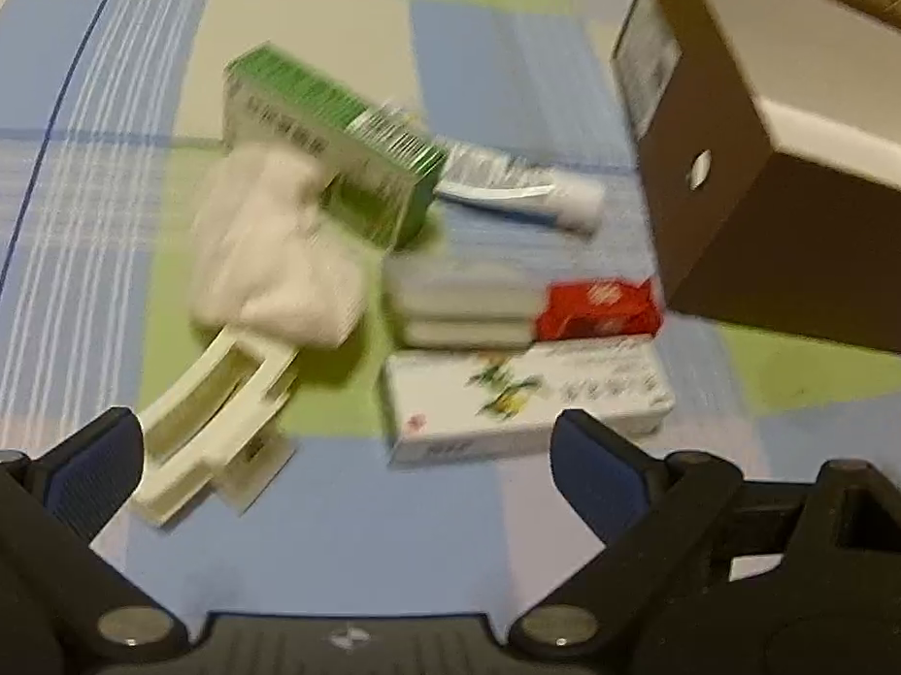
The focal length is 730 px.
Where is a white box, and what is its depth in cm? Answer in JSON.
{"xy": [457, 406], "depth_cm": 28.0}
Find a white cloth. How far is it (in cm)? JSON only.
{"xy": [269, 271], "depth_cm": 28.1}
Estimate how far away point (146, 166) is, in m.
0.378
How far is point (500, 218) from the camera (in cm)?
39.1
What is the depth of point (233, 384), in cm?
28.1
